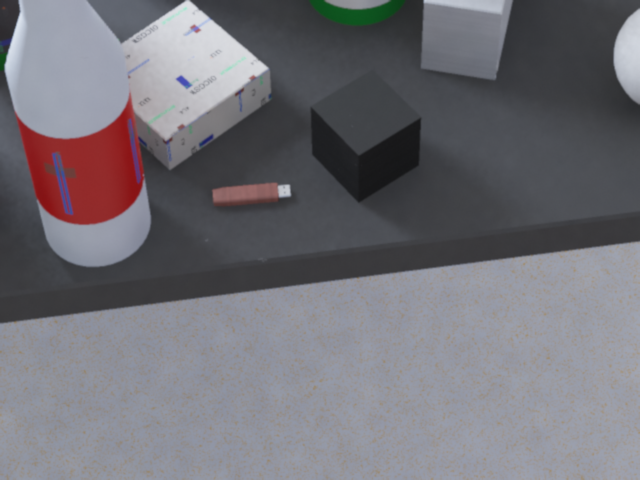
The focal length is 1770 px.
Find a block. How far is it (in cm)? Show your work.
Location: (365, 135)
Edge pixels: (338, 90), (394, 180)
Span in pixels = sqrt((394 - 338)^2 + (180 - 90)^2) = 106 px
Actual span: about 6.2 cm
Depth = focal length * actual span / span in pixels = 1770 * 6.2 / 106 = 103.5 cm
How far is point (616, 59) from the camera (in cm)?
102.3
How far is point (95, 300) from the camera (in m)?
0.996
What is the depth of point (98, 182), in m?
0.928
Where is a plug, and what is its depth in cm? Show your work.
Location: (250, 194)
Edge pixels: (213, 197), (289, 190)
Span in pixels = sqrt((289 - 213)^2 + (197 - 190)^2) = 76 px
Actual span: about 4.4 cm
Depth = focal length * actual span / span in pixels = 1770 * 4.4 / 76 = 102.5 cm
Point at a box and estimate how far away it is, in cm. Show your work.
Location: (190, 83)
Edge pixels: (148, 26), (223, 132)
Span in pixels = sqrt((223 - 148)^2 + (132 - 26)^2) = 130 px
Actual span: about 7.9 cm
Depth = focal length * actual span / span in pixels = 1770 * 7.9 / 130 = 107.6 cm
